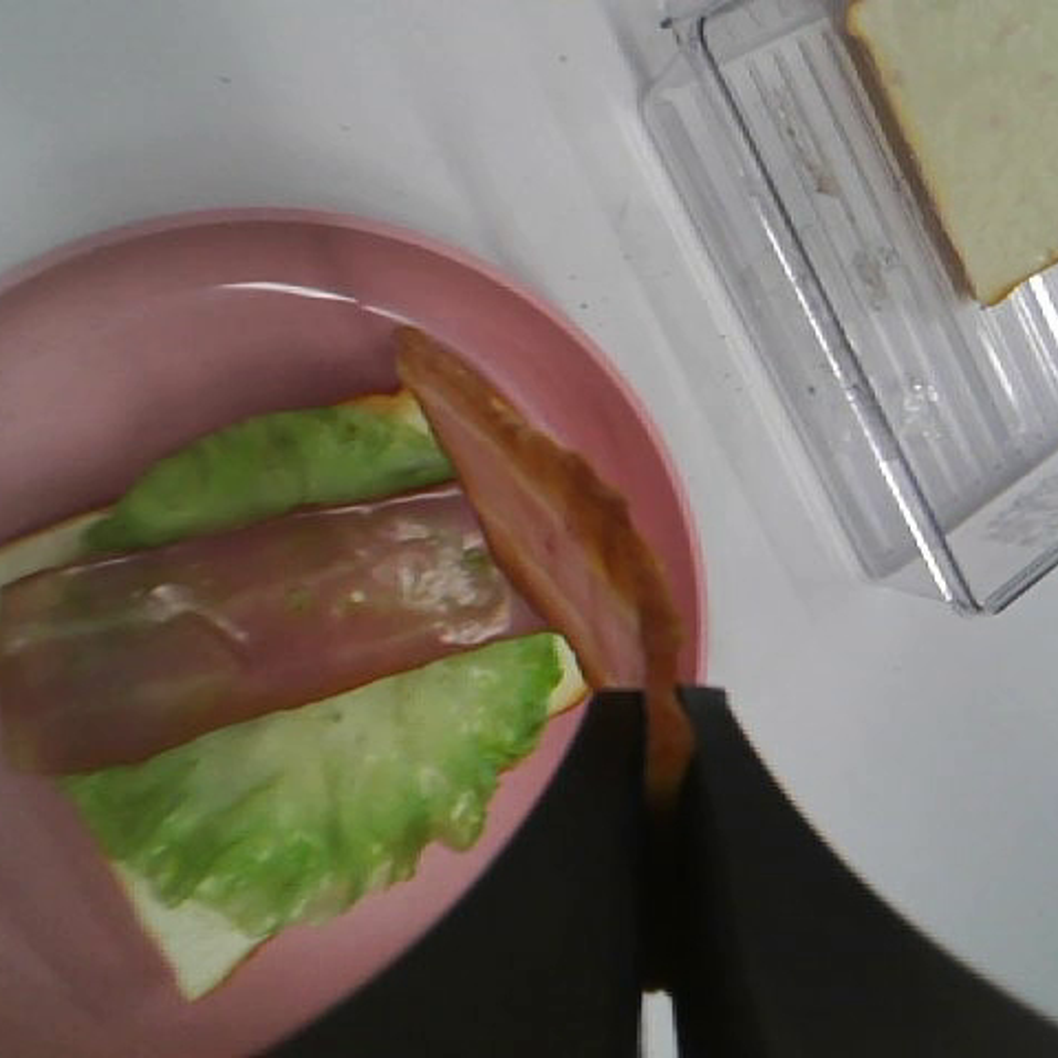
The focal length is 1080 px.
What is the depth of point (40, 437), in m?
0.254
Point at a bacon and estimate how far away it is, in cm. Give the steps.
Position in the image: (137, 651)
Opposite edges: (237, 530), (278, 708)
Size in the image = √((278 - 237)² + (708 - 530)²) = 183 px
Physical size ≈ 4.1 cm
Depth = focal length · physical size / size in the image = 1080 · 4.1 / 183 = 24.2 cm
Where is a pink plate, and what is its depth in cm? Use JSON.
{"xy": [157, 331], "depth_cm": 26.5}
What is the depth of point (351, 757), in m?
0.256
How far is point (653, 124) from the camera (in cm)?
33.3
